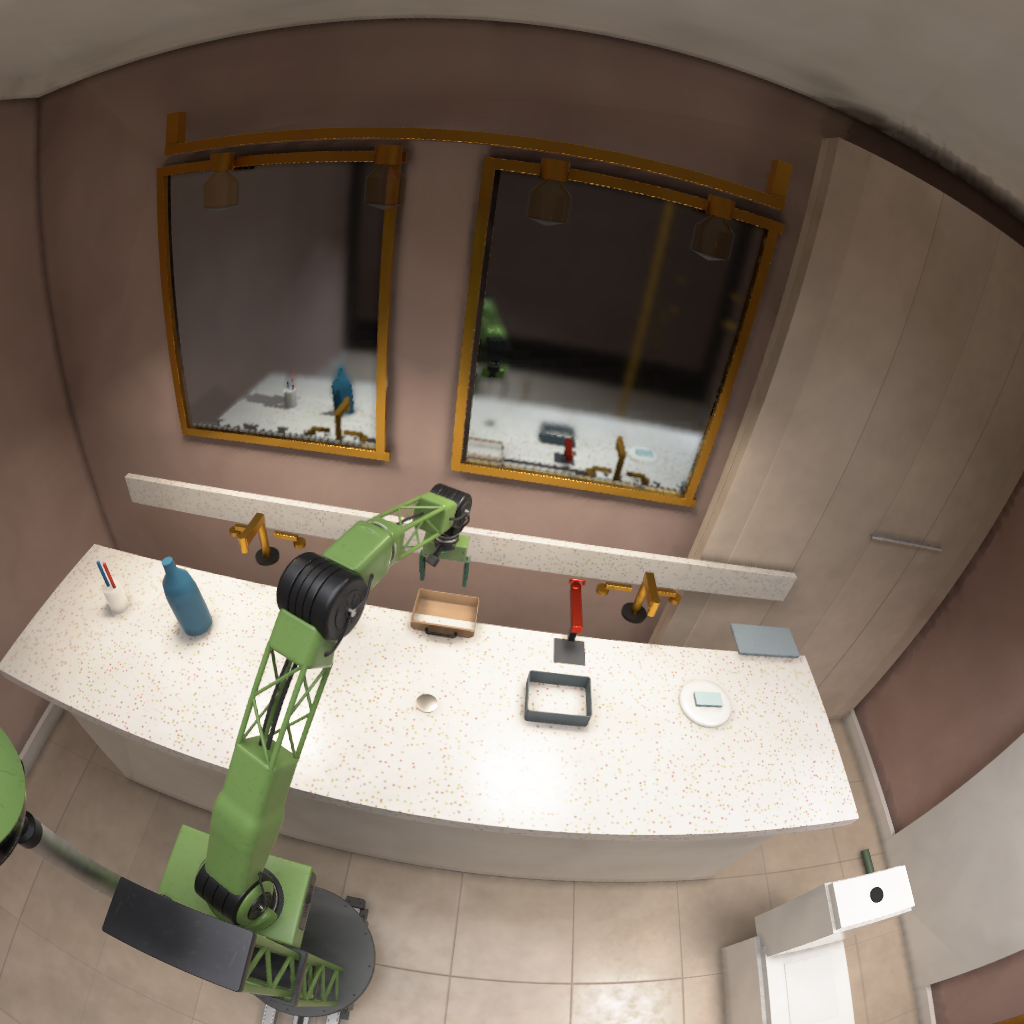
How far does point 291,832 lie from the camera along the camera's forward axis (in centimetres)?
165.8

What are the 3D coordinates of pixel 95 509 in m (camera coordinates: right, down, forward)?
(-2.218, -0.013, 2.161)

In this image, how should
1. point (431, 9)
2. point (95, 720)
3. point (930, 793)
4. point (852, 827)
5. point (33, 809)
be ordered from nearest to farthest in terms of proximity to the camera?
point (431, 9), point (95, 720), point (33, 809), point (930, 793), point (852, 827)

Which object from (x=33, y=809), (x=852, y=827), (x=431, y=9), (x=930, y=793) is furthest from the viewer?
(x=852, y=827)

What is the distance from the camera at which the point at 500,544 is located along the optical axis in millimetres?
1799

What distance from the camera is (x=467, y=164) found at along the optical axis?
51.69 inches

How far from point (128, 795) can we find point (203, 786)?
61.9 cm

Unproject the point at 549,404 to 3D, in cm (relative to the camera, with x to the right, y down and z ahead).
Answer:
(12.7, -36.5, 174.5)

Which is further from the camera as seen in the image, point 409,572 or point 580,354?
point 409,572

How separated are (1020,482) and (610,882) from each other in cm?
249.4

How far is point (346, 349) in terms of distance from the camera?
166.4 centimetres

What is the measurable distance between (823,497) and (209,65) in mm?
2621

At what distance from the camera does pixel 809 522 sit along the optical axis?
1.71 m

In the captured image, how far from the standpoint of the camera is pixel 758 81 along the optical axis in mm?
1061

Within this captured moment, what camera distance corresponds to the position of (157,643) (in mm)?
1320

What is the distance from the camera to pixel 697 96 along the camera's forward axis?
1.12 m

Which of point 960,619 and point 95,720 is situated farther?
point 960,619

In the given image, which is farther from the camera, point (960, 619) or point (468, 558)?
point (960, 619)

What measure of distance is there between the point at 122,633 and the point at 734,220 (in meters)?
2.31

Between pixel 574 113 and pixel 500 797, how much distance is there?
187.4cm

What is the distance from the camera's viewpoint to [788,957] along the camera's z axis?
1.20 meters

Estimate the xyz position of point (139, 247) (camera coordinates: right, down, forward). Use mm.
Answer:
(-1408, -1000, 1440)

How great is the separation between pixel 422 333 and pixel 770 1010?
265.9 cm
